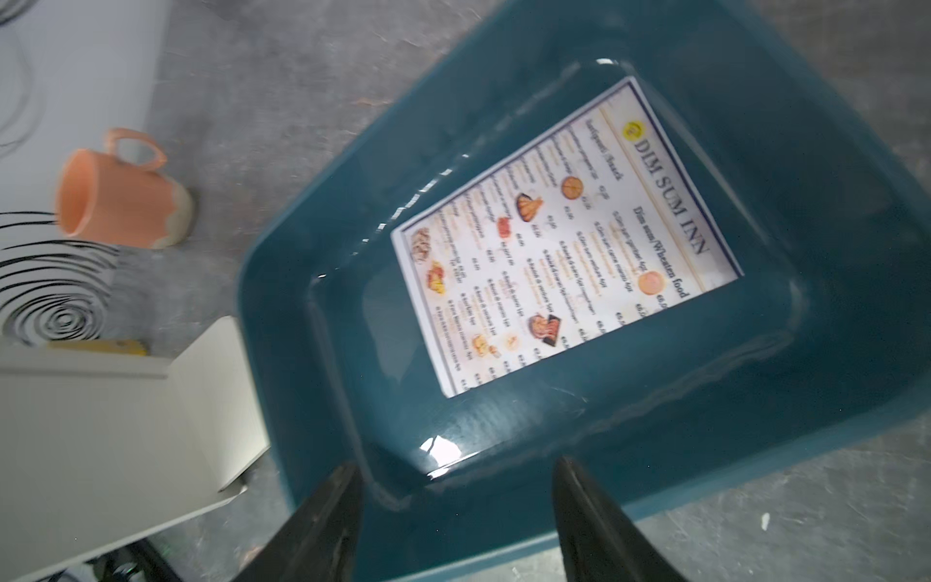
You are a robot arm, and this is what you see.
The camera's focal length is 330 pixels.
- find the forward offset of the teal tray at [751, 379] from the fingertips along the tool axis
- Approx. 0.080m.
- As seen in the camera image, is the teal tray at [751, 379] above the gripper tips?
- Yes.
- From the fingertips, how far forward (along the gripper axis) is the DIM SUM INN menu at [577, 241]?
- 0.152m from the fingertips.
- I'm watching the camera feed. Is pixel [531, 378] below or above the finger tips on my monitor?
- In the picture, pixel [531, 378] is above the finger tips.
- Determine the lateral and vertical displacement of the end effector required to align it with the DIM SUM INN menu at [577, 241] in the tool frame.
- Translate 0.081m to the right and 0.016m up.
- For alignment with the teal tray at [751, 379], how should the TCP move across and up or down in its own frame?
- You'd move 0.164m to the right and 0.034m down.
